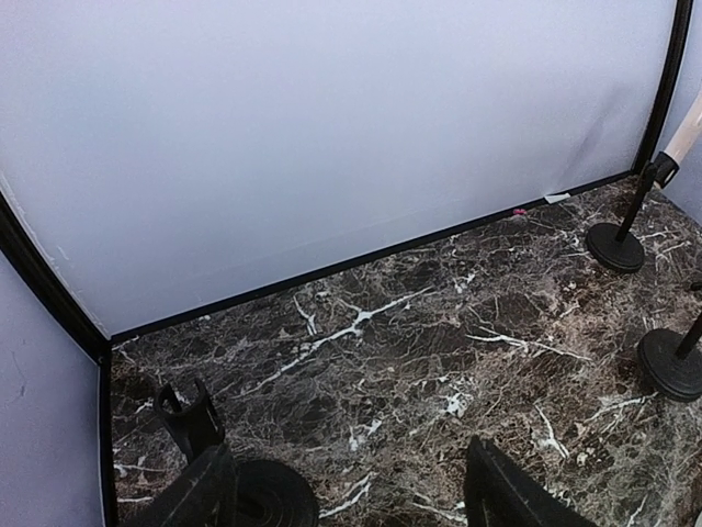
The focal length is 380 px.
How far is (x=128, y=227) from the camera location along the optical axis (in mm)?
407

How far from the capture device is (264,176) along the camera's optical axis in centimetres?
43.5

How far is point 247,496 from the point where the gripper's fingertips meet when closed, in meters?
0.286

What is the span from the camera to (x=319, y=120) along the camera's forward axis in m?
0.413

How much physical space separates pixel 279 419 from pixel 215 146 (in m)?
0.308

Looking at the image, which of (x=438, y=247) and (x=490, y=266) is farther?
(x=438, y=247)

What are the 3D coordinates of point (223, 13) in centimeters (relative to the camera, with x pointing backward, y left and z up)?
(-29.9, 11.6, 24.5)

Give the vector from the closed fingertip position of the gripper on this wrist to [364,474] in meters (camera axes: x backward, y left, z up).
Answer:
(-0.243, -0.020, -0.154)

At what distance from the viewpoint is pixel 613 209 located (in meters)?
0.596

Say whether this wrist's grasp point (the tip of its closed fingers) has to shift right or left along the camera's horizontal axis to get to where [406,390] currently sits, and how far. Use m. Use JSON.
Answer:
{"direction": "right", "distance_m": 0.069}

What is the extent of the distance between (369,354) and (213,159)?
28.7cm

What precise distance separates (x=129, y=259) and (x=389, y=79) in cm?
39.3

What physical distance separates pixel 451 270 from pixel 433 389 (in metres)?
0.187

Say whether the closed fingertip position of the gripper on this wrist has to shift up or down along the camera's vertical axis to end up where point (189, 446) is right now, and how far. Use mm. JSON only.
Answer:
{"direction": "down", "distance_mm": 59}

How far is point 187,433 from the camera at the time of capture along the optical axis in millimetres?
204

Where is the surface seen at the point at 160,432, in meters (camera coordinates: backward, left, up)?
(-0.375, 0.211, -0.194)

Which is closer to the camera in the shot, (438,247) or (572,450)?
(572,450)

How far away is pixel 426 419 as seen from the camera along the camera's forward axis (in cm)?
37.1

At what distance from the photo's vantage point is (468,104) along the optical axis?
46.5cm

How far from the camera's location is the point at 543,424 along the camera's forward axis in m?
0.347

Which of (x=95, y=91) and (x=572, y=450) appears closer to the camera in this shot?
(x=95, y=91)

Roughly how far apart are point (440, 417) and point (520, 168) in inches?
17.17

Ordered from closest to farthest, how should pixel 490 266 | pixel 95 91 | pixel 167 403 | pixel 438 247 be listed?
1. pixel 167 403
2. pixel 95 91
3. pixel 490 266
4. pixel 438 247

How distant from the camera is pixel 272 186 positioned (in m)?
0.447

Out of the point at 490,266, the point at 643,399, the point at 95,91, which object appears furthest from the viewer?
the point at 490,266

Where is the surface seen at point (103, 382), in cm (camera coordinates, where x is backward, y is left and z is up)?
(-46.3, 35.3, -17.3)

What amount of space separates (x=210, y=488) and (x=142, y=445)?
1.268 ft
